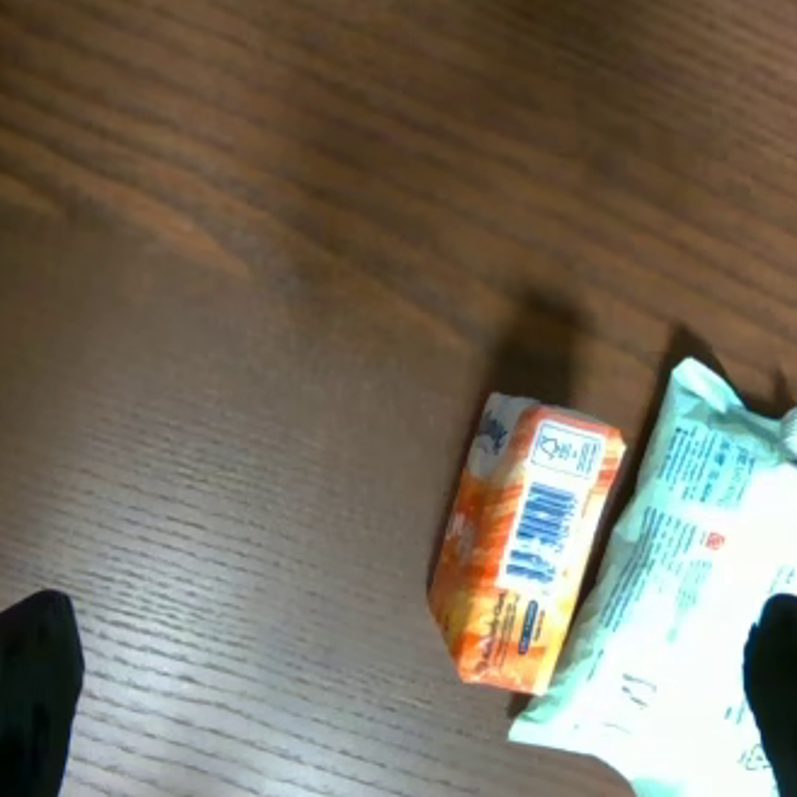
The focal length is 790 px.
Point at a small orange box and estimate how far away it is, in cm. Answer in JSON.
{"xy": [543, 456], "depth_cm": 20.3}
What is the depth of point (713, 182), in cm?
26.1
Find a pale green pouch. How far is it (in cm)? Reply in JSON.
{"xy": [754, 522], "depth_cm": 23.4}
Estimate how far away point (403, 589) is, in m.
0.25
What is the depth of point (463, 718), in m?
0.26
